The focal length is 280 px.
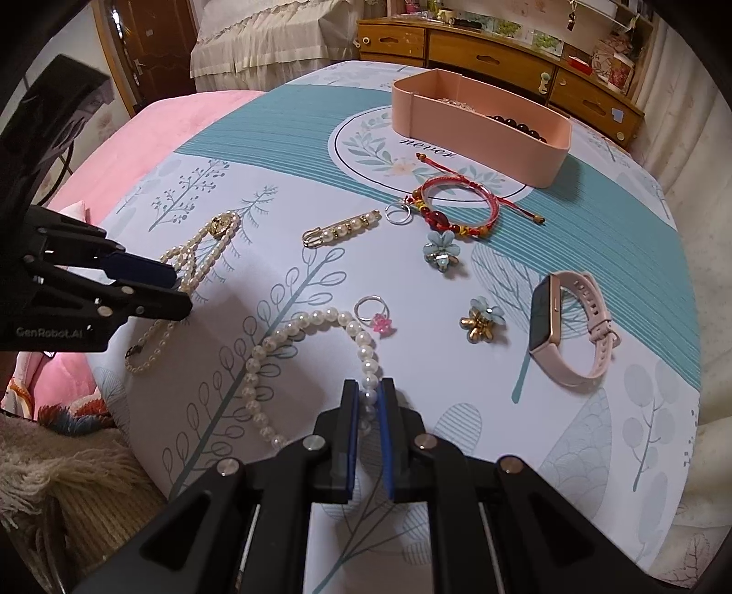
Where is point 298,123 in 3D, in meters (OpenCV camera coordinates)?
(-0.080, -0.221, 0.261)

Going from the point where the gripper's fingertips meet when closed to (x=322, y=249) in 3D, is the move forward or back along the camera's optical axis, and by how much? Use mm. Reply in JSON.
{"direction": "forward", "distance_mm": 41}

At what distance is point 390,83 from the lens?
32.1cm

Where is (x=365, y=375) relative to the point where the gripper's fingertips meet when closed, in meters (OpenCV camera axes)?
(-0.002, -0.007, 0.004)

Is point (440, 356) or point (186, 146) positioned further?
point (186, 146)

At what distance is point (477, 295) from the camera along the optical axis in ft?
0.496

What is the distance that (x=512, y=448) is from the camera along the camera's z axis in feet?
0.371

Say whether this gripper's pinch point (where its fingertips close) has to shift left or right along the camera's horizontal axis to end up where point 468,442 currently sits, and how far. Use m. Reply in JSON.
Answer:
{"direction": "right", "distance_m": 0.047}

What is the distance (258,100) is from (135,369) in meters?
0.421

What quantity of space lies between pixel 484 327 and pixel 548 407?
0.058m

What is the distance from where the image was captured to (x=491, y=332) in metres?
0.139

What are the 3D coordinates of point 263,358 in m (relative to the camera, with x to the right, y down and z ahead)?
(-0.055, 0.023, 0.140)

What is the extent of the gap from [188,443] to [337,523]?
0.294 feet

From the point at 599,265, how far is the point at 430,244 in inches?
5.57

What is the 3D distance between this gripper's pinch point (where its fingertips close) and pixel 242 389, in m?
0.066

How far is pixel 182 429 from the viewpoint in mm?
122

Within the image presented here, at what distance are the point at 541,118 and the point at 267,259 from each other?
1.074ft

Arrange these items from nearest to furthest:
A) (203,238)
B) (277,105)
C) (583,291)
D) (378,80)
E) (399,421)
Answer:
(399,421)
(583,291)
(203,238)
(277,105)
(378,80)

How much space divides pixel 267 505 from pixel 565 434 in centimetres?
14.5

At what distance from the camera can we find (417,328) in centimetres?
14.4

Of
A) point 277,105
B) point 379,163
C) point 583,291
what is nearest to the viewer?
point 583,291

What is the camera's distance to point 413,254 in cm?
16.5

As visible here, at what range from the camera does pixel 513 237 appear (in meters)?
0.170

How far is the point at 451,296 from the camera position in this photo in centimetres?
15.1

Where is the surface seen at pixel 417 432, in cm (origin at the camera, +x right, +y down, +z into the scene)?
(1.6, 3.8, 8.4)

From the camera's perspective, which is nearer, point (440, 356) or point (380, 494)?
point (380, 494)

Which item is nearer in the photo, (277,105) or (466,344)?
(466,344)
